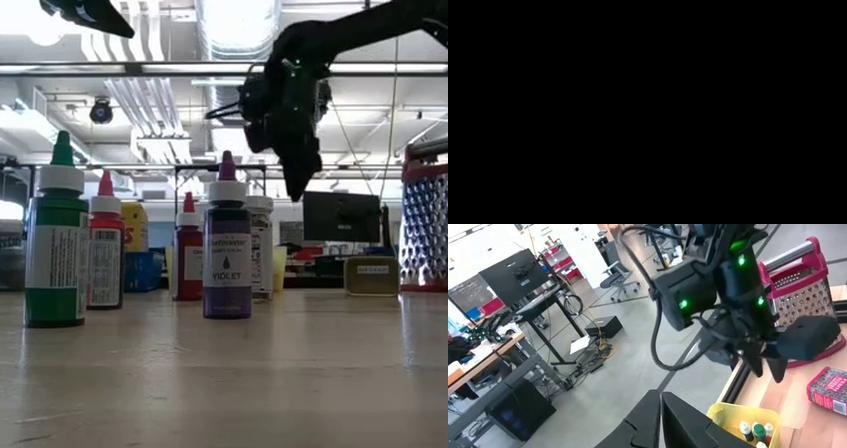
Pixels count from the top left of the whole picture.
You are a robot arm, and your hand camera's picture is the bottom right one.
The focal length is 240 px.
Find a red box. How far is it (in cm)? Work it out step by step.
Pixel: (840, 387)
Endpoints: (835, 412), (845, 371)
Span in pixels = sqrt((845 - 835)^2 + (412 - 371)^2) = 42 px
Physical span ≈ 7.7 cm
Depth = focal length * physical span / span in pixels = 240 * 7.7 / 42 = 44.0 cm
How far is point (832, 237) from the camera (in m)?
2.599
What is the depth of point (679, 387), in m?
1.997
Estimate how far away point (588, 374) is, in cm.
299.0
